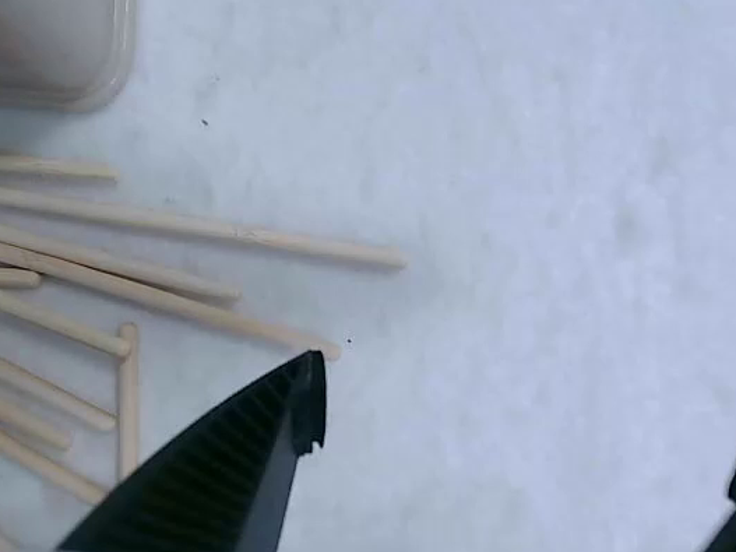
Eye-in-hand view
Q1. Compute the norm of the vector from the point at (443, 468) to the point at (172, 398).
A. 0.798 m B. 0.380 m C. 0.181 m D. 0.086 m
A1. D

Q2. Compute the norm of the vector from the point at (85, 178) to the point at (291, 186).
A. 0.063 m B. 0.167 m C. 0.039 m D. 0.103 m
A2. A

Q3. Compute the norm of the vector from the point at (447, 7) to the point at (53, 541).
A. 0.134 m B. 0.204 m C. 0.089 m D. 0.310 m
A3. B

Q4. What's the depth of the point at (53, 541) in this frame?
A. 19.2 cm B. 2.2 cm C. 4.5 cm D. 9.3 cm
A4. A

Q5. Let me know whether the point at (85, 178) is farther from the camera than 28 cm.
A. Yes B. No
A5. B

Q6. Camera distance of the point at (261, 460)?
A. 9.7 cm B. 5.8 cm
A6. A

